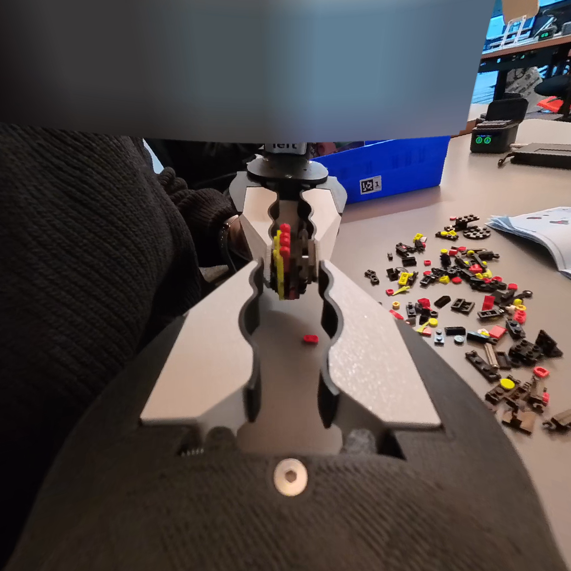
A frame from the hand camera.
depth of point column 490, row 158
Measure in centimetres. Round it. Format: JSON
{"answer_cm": 58}
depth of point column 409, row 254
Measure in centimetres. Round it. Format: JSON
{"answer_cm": 37}
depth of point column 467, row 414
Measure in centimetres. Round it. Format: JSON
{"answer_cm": 6}
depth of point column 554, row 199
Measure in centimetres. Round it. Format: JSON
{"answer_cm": 39}
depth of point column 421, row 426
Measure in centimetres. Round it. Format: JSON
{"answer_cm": 6}
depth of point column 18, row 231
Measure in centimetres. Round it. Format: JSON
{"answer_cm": 13}
